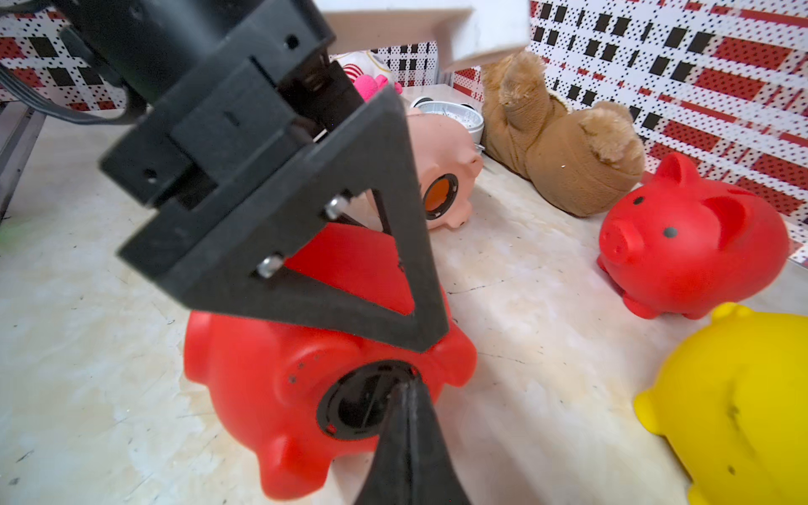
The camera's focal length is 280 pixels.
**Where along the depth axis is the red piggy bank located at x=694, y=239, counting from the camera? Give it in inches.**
7.9 inches.

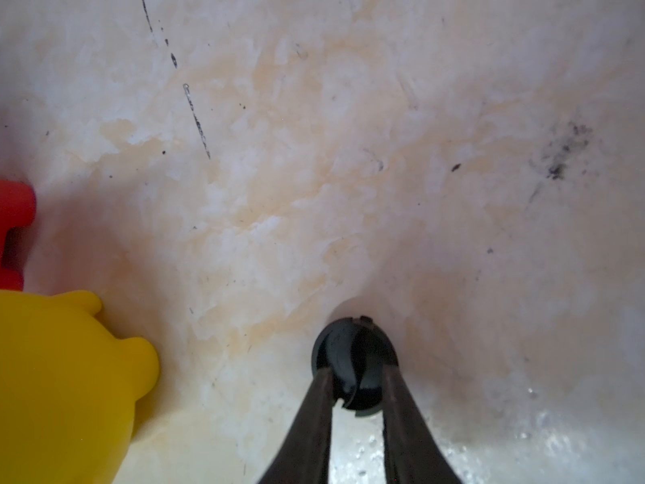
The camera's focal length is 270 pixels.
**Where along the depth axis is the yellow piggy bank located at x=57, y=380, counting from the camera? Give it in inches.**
3.9 inches.

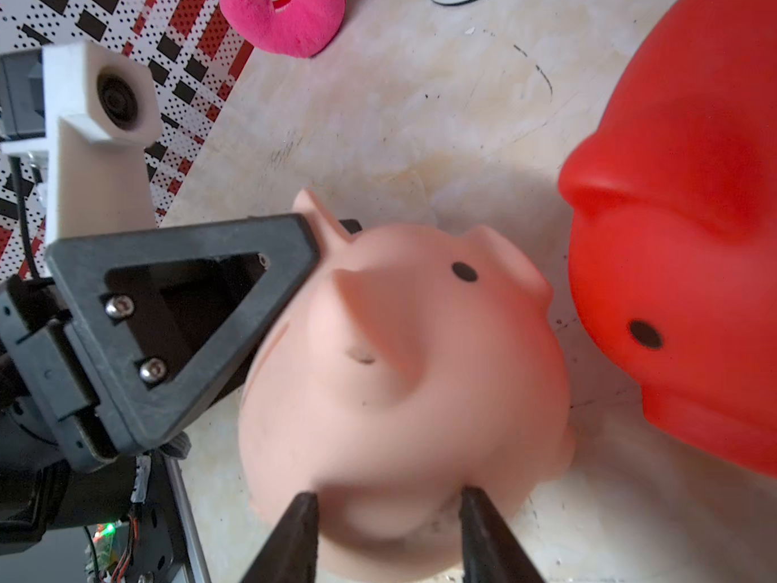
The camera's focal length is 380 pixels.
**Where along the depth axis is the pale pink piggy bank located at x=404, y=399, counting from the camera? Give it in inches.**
3.7 inches.

